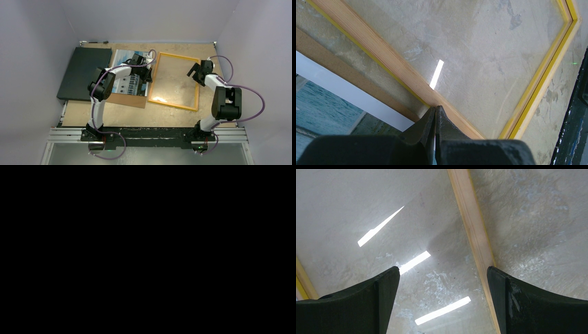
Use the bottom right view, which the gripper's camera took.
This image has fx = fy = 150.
Is the pane at (399, 210) to the gripper's left or to its right?
A. left B. right
A.
Teleop check — nudging the hand 4 cm forward, would it still be short of the pane at (399, 210)?
A. No B. Yes
B.
